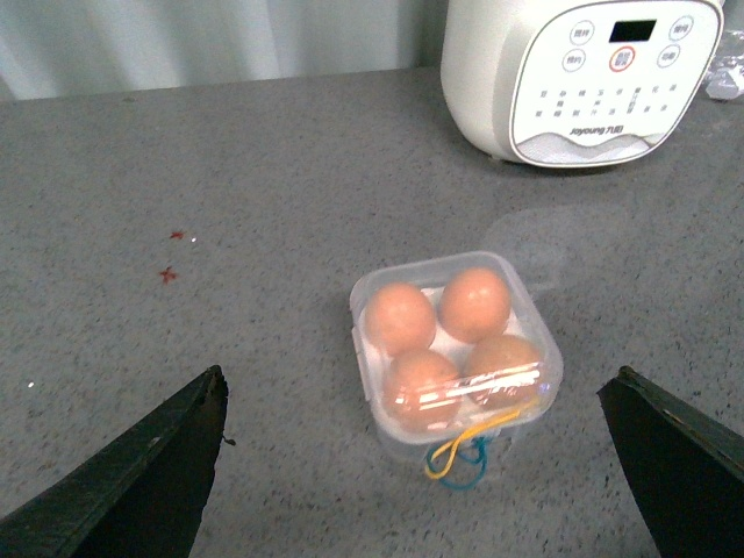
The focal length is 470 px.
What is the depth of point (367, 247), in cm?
37.6
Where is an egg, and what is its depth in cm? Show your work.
Position in the image: (477, 299)
Endpoints: (439, 316), (508, 292)
Size in pixels = √((508 - 439)² + (316 - 292)²) = 73 px
Real size ≈ 4.2 cm
Depth = focal length × real size / size in pixels = 470 × 4.2 / 73 = 27.0 cm
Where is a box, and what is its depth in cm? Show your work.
Position in the image: (460, 401)
Endpoints: (361, 376), (543, 322)
Size in pixels = √((543 - 361)² + (376 - 322)²) = 190 px
Real size ≈ 9.9 cm
Depth = focal length × real size / size in pixels = 470 × 9.9 / 190 = 24.5 cm
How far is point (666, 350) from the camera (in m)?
0.305
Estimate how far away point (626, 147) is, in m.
0.403
